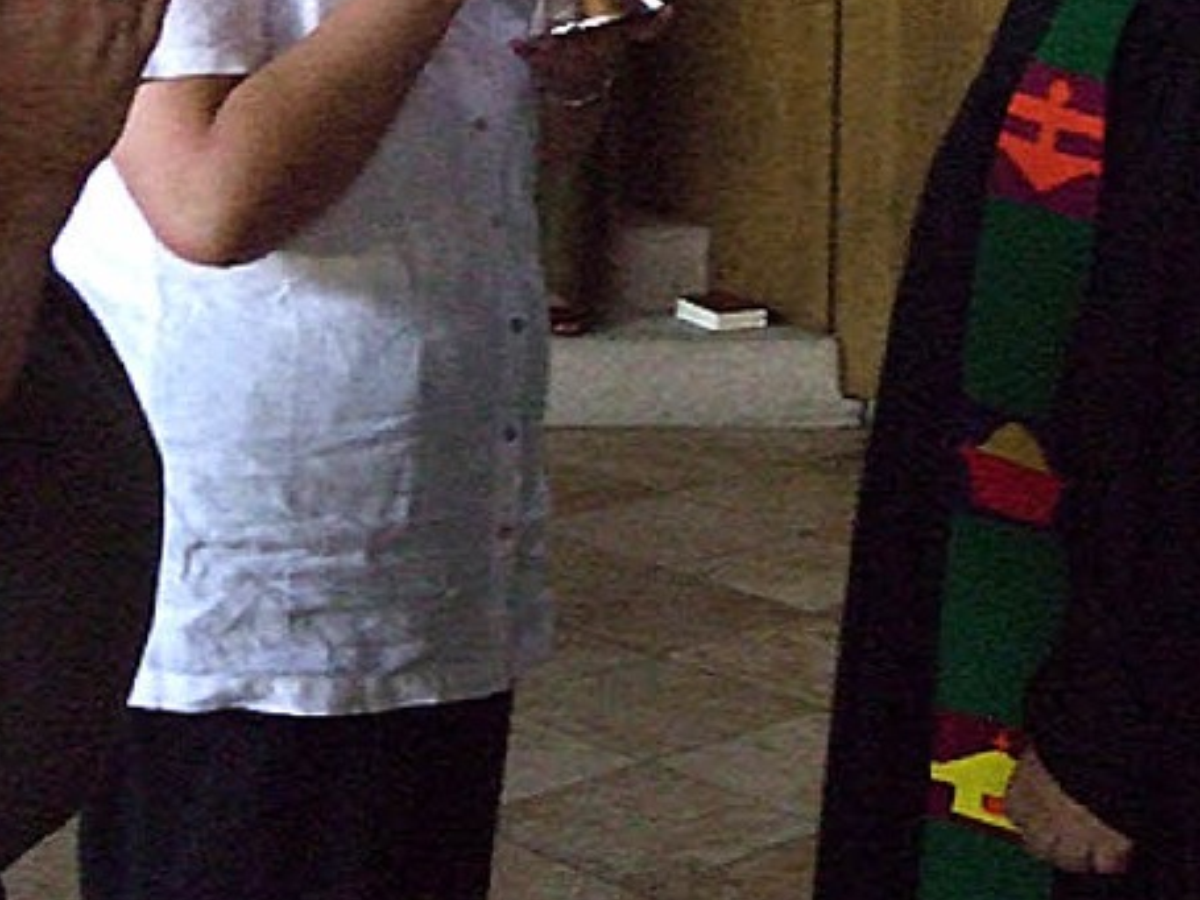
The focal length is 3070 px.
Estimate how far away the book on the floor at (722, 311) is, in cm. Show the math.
Opposite edges: (673, 311), (773, 319)
Actual size ≈ 22.0 cm
Size in pixels = √((773 - 673)² + (319 - 311)²) = 100 px
Distance from the camera = focal length × actual size / size in pixels = 3070 × 22.0 / 100 = 675.4 cm
